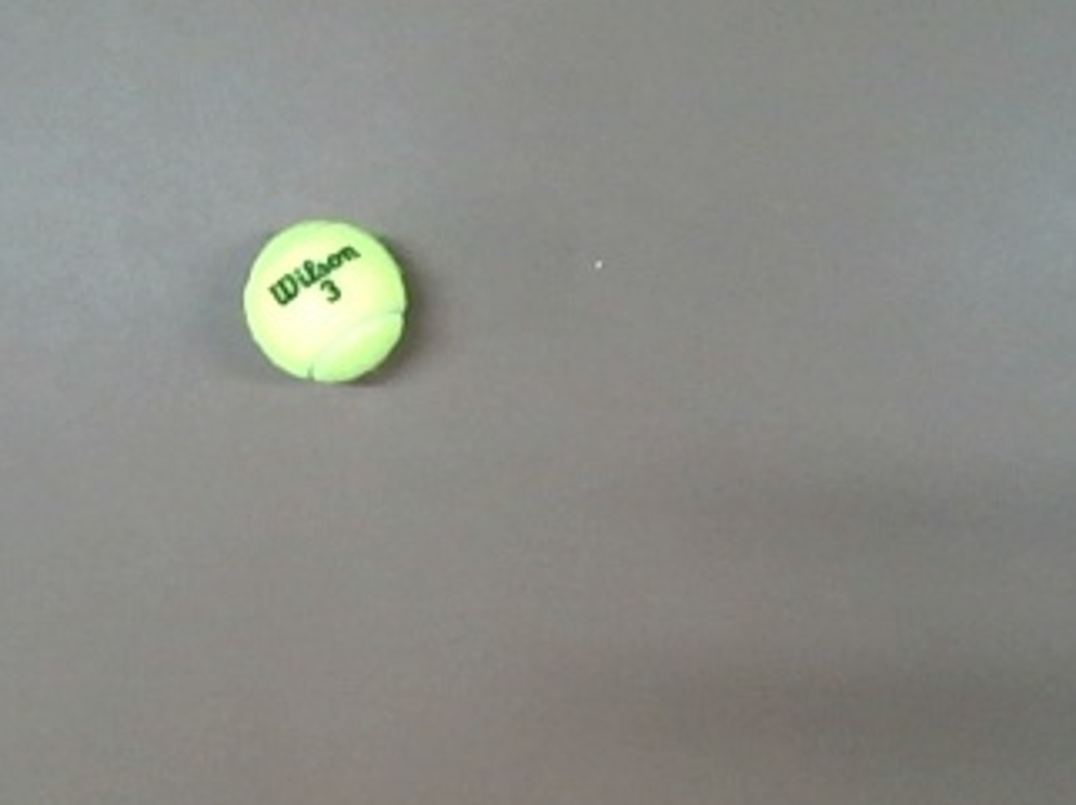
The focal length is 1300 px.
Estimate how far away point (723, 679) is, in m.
0.626
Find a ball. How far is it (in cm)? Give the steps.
Location: (322, 292)
Opposite edges: (245, 302), (406, 302)
Apparent span = 406 - 245 = 161 px
Real span ≈ 6.8 cm
Distance from the camera = focal length × real span / apparent span = 1300 × 6.8 / 161 = 54.9 cm
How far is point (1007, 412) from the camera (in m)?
0.600
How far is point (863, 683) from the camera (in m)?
0.625
